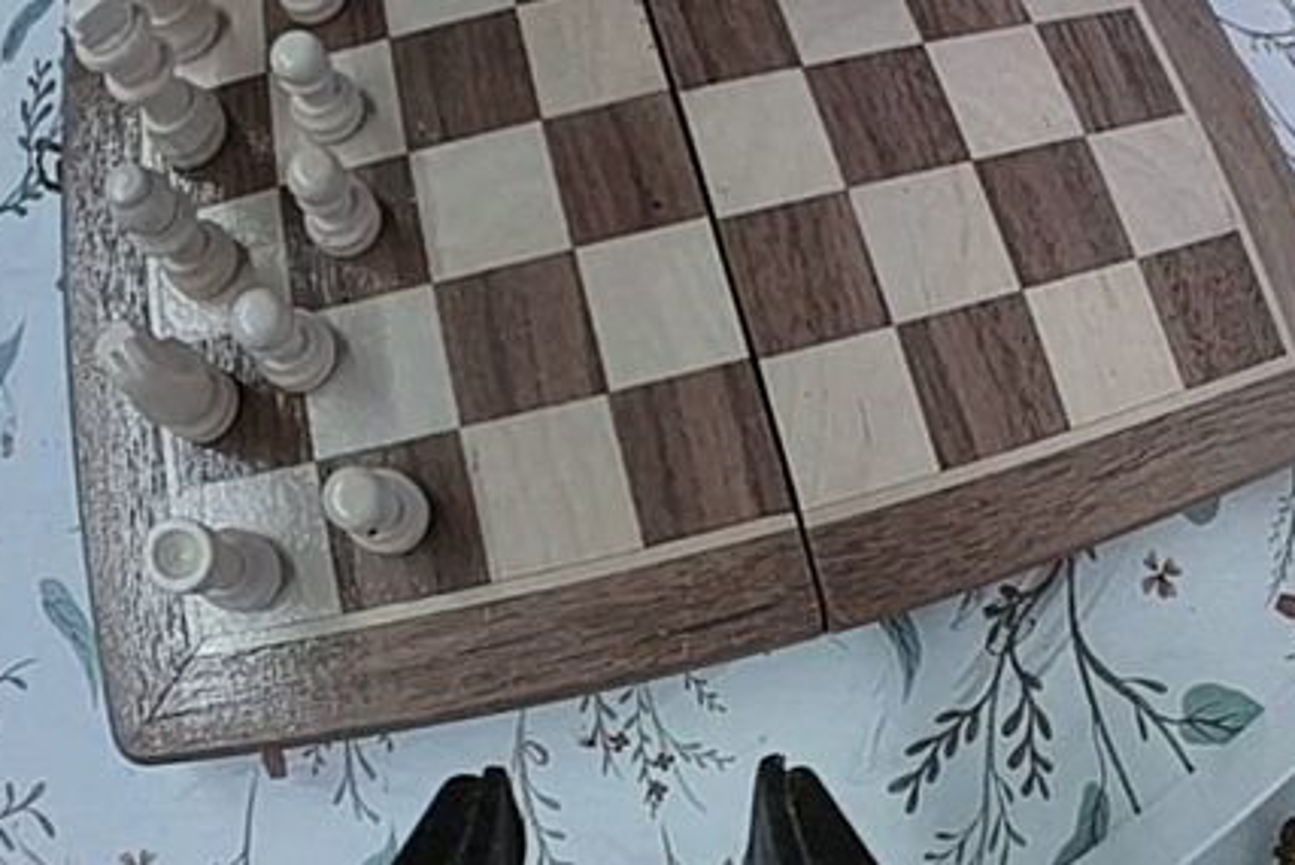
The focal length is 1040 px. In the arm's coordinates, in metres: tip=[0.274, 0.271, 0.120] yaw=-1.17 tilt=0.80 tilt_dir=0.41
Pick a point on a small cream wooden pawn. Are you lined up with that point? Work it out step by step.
Small cream wooden pawn: at (377, 505)
Where the gripper would land if it went straight down: (636, 732)
Offset right in the picture ≈ -0.043 m
Offset up in the picture ≈ 0.042 m
Picture right, in the arm's axes = (cos(yaw), sin(yaw)) = (cos(-1.17), sin(-1.17)) = (0.390, -0.921)
Picture up, in the arm's axes = (-sin(yaw), cos(yaw)) = (0.921, 0.390)
Move = offset right × picture right + offset up × picture up = -0.043 × (0.390, -0.921) + 0.042 × (0.921, 0.390) = (0.022, 0.056) m
Goal = tip + move = (0.274, 0.271) + (0.022, 0.056) = (0.296, 0.327) m
Length of the move = √(0.022² + 0.056²) = 0.060 m
Lined up (within 0.02 m)? 0.060 ≥ 0.02, so no
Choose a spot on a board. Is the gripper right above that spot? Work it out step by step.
Board: at (847, 259)
Where the gripper would land if it went straight down: (636, 732)
Offset right in the picture ≈ 0.046 m
Offset up in the picture ≈ 0.092 m
Picture right, in the arm's axes = (cos(yaw), sin(yaw)) = (cos(-1.17), sin(-1.17)) = (0.390, -0.921)
Picture up, in the arm's axes = (-sin(yaw), cos(yaw)) = (0.921, 0.390)
Move = offset right × picture right + offset up × picture up = 0.046 × (0.390, -0.921) + 0.092 × (0.921, 0.390) = (0.103, -0.006) m
Goal = tip + move = (0.274, 0.271) + (0.103, -0.006) = (0.377, 0.265) m
Length of the move = √(0.103² + (-0.006)²) = 0.103 m
Lined up (within 0.02 m)? 0.103 ≥ 0.02, so no
